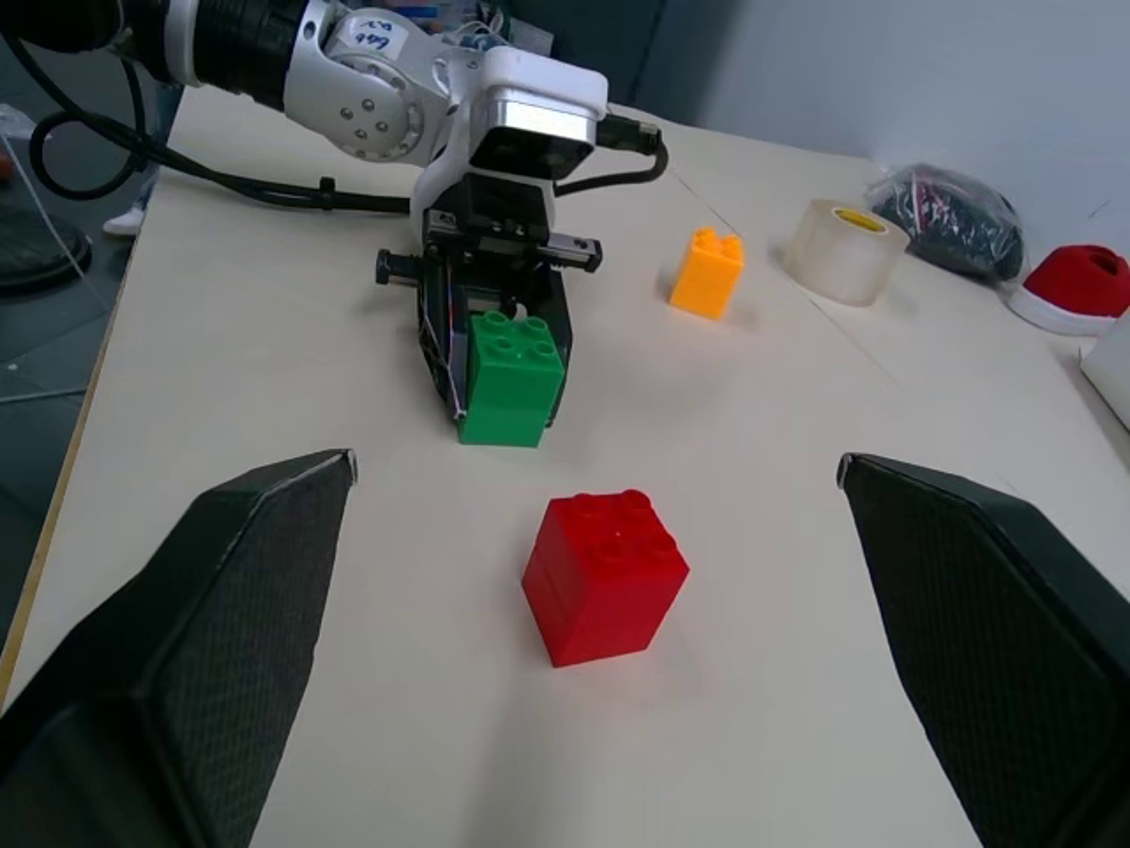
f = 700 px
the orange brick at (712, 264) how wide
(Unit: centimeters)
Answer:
3.1 centimeters
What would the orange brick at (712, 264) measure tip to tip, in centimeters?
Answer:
4.5 centimeters
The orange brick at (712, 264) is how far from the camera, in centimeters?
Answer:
38.8 centimeters
